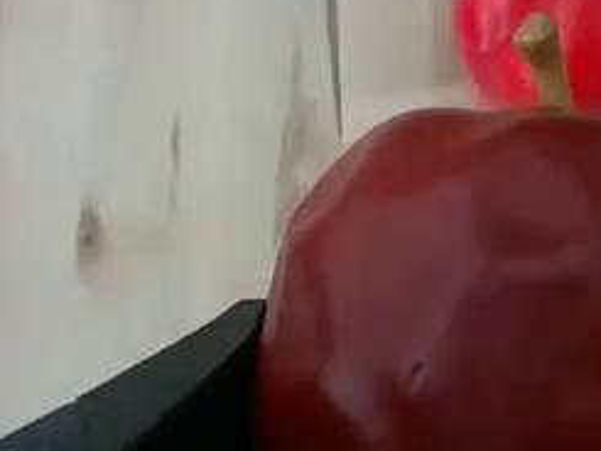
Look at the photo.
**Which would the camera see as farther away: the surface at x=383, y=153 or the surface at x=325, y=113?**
the surface at x=325, y=113

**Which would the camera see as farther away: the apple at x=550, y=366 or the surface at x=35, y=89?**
the surface at x=35, y=89

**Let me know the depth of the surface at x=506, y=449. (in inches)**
2.8 inches

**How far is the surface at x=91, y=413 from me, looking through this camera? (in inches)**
3.1 inches

